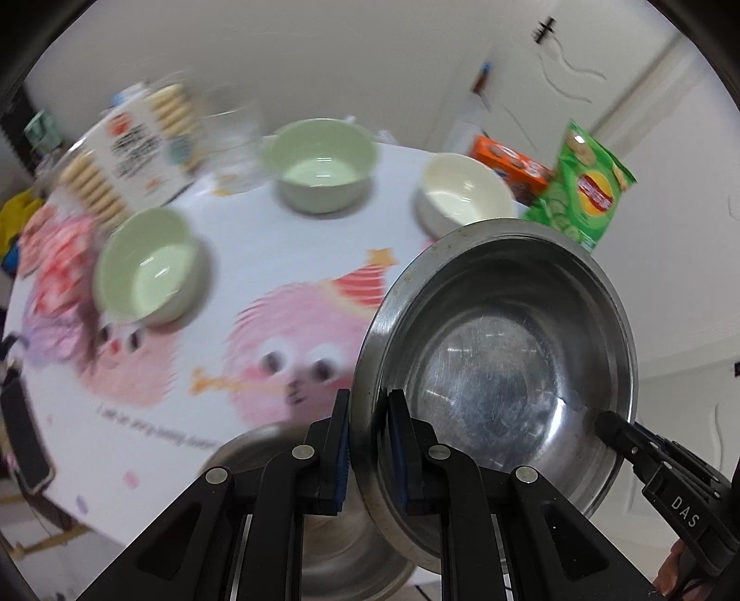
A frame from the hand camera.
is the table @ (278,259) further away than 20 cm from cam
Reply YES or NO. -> YES
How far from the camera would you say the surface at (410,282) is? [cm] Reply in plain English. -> The surface at (410,282) sits about 10.7 cm away.
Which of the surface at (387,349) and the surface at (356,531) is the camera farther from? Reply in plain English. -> It's the surface at (356,531).
